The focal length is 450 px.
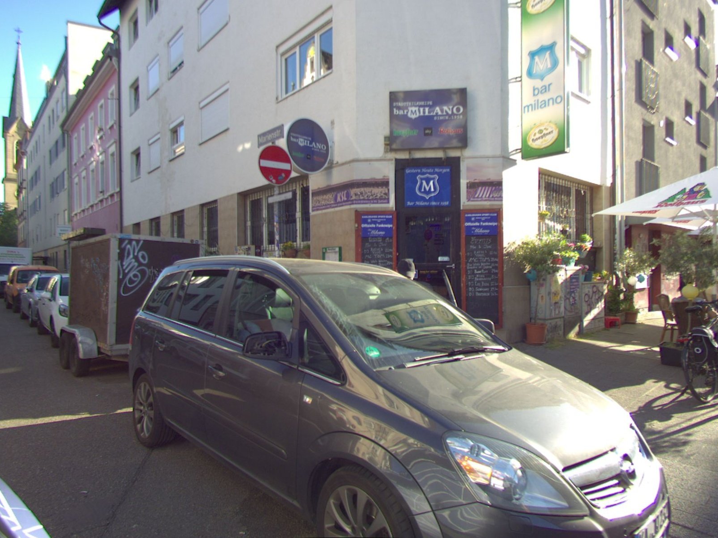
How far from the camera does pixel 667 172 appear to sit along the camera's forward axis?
14642mm

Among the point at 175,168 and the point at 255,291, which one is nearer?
the point at 255,291

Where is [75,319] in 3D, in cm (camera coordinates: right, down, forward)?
(-461, 80, 722)

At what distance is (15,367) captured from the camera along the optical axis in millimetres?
7262

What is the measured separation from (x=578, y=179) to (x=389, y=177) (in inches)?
204

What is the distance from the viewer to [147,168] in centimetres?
1734

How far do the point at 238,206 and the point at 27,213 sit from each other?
52.5 meters

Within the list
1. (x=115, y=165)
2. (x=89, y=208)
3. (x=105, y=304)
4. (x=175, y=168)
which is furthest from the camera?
(x=89, y=208)

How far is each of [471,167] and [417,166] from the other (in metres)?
0.95

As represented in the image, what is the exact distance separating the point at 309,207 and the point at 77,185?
84.3 feet

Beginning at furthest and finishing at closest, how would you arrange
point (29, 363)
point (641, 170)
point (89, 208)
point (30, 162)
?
point (30, 162) > point (89, 208) > point (641, 170) > point (29, 363)

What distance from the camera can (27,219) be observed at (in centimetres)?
5065

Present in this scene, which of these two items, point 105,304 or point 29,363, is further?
point 29,363

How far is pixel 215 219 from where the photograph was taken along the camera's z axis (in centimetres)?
1368

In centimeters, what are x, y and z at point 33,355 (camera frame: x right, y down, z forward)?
(-615, 160, 838)

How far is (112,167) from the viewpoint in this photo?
71.7 feet

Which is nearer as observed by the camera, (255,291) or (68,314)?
(255,291)

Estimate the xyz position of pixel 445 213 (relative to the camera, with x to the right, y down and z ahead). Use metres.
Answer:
(1.54, -0.96, 7.96)

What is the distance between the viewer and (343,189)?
326 inches

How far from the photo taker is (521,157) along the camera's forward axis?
834cm

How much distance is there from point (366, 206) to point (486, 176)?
7.11 feet

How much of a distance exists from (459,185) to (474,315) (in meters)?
5.04

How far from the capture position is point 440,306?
3223 mm
